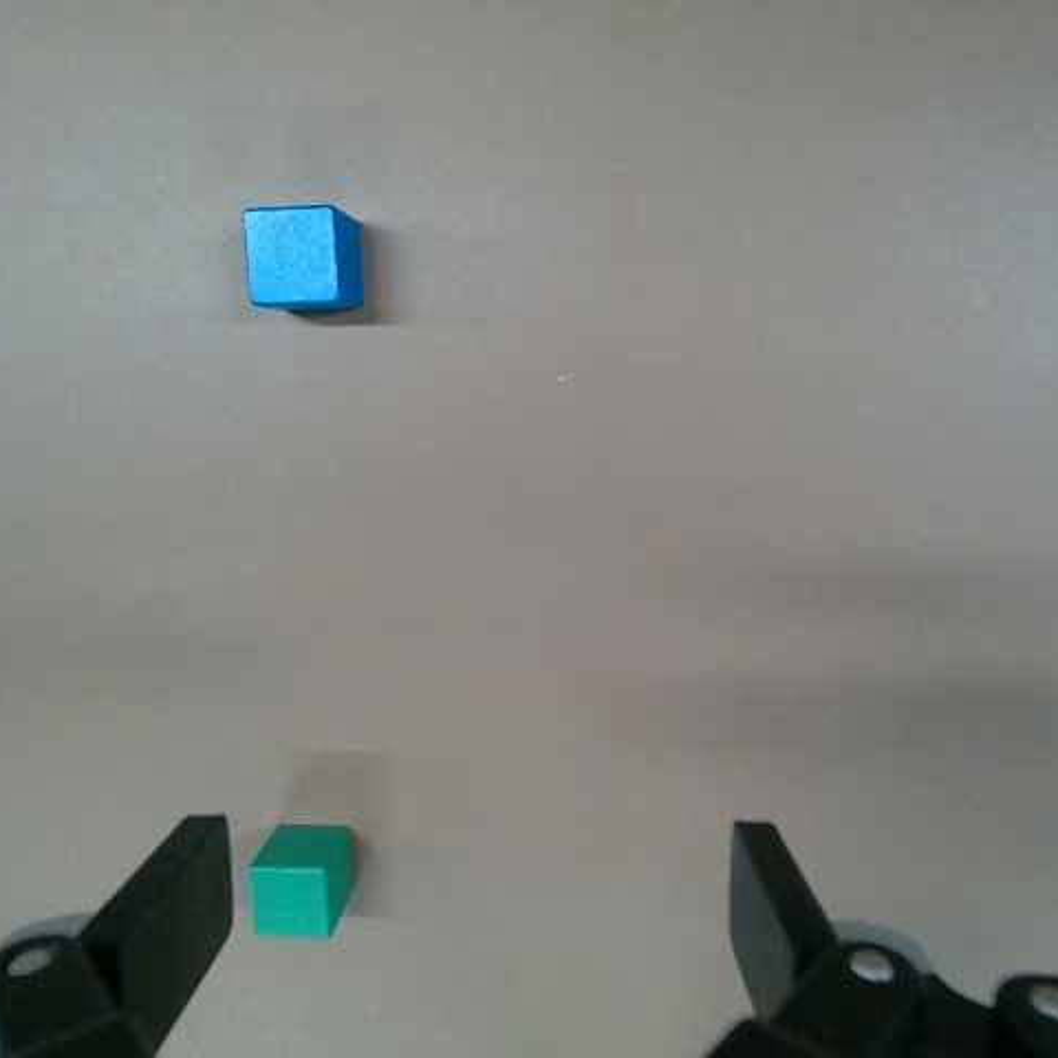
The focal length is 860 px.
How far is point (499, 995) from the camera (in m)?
0.576
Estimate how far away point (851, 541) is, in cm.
50.3
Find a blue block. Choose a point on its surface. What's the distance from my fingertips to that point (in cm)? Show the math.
Where the fingertips would meet: at (489, 843), depth: about 16.4 cm
Blue block: at (303, 247), depth: about 44.4 cm
Ahead = object depth - fingertip depth = 44.4 - 16.4 = 28.0 cm
Right of the fingertips: about -11.6 cm
Down from the fingertips: about -20.9 cm
Total distance = sqrt(ahead^2 + right^2 + down^2) = sqrt(28.0^2 + (-11.6)^2 + (-20.9)^2) = 36.8 cm
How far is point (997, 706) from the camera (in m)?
0.517
